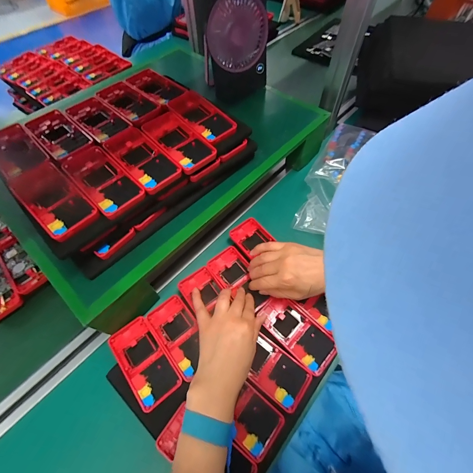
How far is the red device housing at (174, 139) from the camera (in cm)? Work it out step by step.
Endpoints: (156, 118), (205, 166)
Real size ~ 10.9 cm
Apparent size = sqrt((205 - 156)**2 + (166 - 118)**2) = 69 px
Focal length ~ 250 px
Distance = focal length * real size / apparent size = 250 * 10.9 / 69 = 39.5 cm
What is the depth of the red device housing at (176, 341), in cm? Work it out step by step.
Endpoints: (150, 312), (191, 380)
Real size ~ 12.3 cm
Apparent size = sqrt((191 - 150)**2 + (380 - 312)**2) = 79 px
Distance = focal length * real size / apparent size = 250 * 12.3 / 79 = 38.9 cm
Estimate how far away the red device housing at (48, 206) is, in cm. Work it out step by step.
Endpoints: (27, 170), (80, 230)
Real size ~ 10.7 cm
Apparent size = sqrt((80 - 27)**2 + (230 - 170)**2) = 80 px
Distance = focal length * real size / apparent size = 250 * 10.7 / 80 = 33.4 cm
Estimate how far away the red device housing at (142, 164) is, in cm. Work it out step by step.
Endpoints: (118, 133), (168, 185)
Real size ~ 10.9 cm
Apparent size = sqrt((168 - 118)**2 + (185 - 133)**2) = 72 px
Distance = focal length * real size / apparent size = 250 * 10.9 / 72 = 37.8 cm
